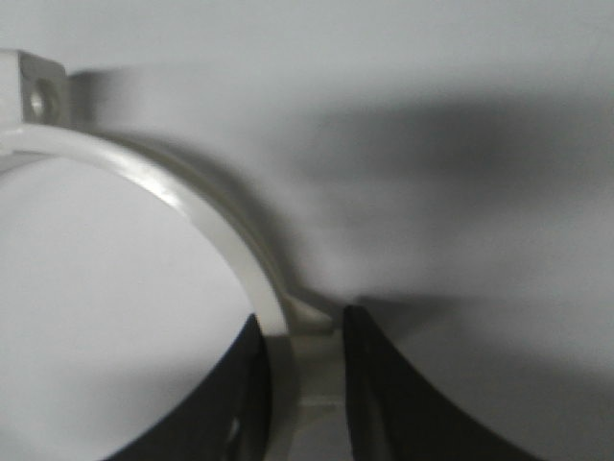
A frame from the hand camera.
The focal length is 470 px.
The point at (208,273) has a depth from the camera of 12.2 cm.
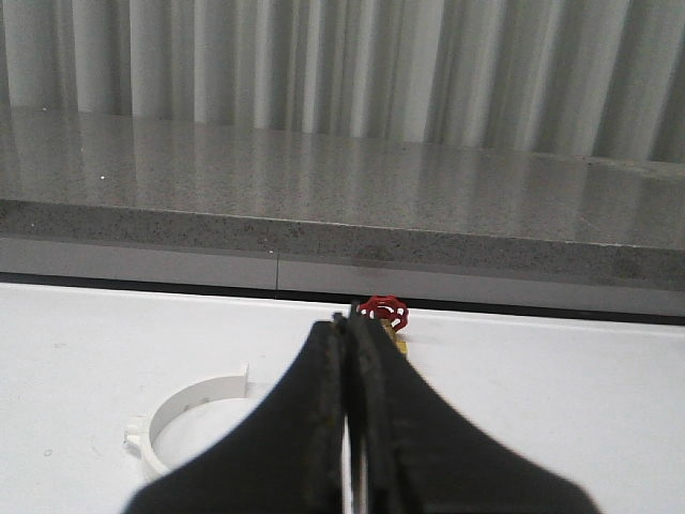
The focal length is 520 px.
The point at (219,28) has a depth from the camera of 108.4 cm.
